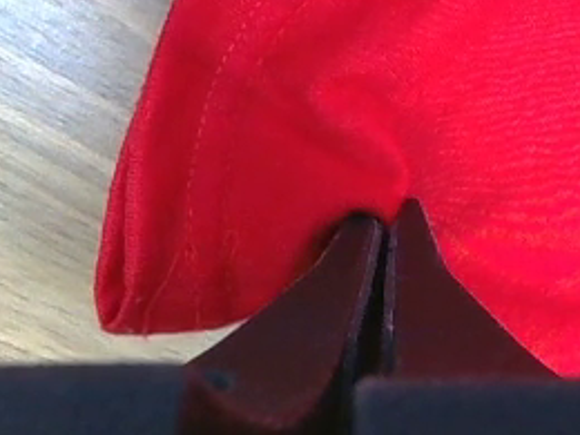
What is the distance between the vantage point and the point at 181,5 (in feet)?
0.430

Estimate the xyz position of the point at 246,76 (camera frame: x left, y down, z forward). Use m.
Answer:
(0.007, -0.022, 0.135)

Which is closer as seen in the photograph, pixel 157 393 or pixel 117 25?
pixel 157 393

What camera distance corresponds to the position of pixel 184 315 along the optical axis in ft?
0.499

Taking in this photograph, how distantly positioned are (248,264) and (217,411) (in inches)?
4.05

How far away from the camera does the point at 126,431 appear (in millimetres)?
36

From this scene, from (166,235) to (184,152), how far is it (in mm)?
14

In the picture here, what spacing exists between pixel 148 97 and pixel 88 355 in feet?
0.173

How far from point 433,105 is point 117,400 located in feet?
0.365

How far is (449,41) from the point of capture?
13.5 cm

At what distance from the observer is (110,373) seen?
36 mm

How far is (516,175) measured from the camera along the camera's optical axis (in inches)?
5.78

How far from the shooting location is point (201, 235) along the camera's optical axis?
0.145 metres

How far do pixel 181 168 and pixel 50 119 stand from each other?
2.2 cm

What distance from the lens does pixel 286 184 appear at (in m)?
0.141

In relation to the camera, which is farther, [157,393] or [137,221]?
[137,221]

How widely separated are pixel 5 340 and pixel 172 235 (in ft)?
0.125

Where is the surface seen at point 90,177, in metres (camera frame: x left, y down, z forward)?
(0.032, -0.007, 0.149)

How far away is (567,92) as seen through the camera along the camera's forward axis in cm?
14.1

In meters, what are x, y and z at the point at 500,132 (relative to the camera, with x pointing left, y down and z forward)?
(-0.035, -0.014, 0.143)
